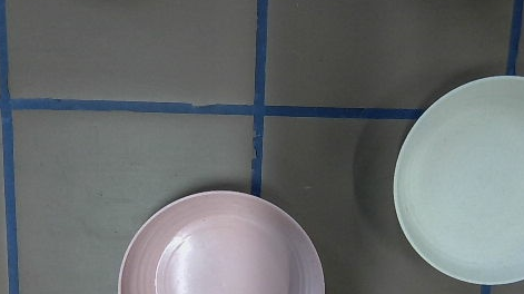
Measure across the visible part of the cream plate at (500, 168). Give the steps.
Real size ≈ 20.2 cm
Edges: (498, 77), (498, 283)
Size in pixels = 283 − 77 = 206 px
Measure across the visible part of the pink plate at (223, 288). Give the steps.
Real size ≈ 20.1 cm
Edges: (119, 289), (323, 289)
Size in pixels = 323 − 119 = 204 px
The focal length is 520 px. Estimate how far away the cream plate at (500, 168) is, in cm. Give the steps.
Distance from the camera = focal length × real size ÷ size in pixels = 520 × 20.2 ÷ 206 = 51.0 cm
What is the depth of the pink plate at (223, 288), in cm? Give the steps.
Distance from the camera = focal length × real size ÷ size in pixels = 520 × 20.1 ÷ 204 = 51.2 cm
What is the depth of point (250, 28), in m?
0.49
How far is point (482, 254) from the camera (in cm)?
52.3
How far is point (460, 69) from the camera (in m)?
0.50
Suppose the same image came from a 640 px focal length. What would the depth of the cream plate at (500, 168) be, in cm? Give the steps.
Distance from the camera = focal length × real size ÷ size in pixels = 640 × 20.2 ÷ 206 = 62.8 cm
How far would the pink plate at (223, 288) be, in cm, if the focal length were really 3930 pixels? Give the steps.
Distance from the camera = focal length × real size ÷ size in pixels = 3930 × 20.1 ÷ 204 = 387.2 cm
